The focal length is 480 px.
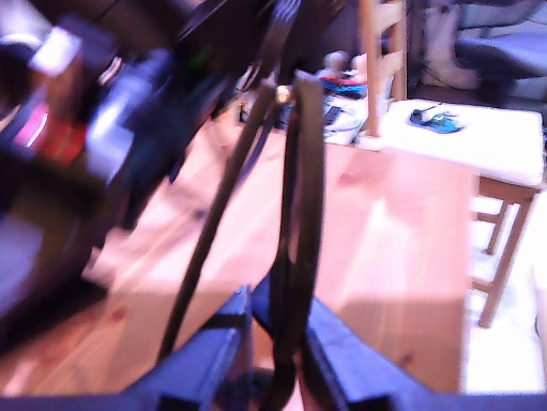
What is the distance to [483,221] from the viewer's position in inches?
52.75

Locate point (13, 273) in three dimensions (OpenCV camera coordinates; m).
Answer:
(-0.085, 0.022, 0.156)

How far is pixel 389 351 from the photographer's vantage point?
309 mm

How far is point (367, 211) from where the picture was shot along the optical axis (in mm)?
458

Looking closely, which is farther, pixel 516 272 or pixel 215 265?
pixel 516 272

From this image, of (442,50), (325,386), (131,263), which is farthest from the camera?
(442,50)

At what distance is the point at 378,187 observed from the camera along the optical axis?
0.499 m

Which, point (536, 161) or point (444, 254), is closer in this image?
point (444, 254)

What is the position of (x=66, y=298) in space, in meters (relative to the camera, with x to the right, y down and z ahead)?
(-0.087, 0.039, 0.202)

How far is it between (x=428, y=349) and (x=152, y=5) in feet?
0.842

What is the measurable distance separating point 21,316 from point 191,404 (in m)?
0.147

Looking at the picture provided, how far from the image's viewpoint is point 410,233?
42.7 centimetres

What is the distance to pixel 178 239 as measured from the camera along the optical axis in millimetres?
406

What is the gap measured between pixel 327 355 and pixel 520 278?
4.697 ft

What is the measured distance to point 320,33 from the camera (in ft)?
0.752

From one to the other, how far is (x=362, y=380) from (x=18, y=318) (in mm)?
156

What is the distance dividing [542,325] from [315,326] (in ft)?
0.931

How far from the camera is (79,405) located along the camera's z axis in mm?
57

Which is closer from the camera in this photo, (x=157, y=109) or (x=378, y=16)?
(x=157, y=109)

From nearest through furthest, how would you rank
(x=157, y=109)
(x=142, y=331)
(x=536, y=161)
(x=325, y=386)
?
(x=325, y=386), (x=157, y=109), (x=142, y=331), (x=536, y=161)

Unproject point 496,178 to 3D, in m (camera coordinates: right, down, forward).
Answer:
(0.439, -0.054, 0.976)

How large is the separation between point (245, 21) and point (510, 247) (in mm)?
1012

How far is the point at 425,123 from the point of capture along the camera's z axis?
1.122 meters
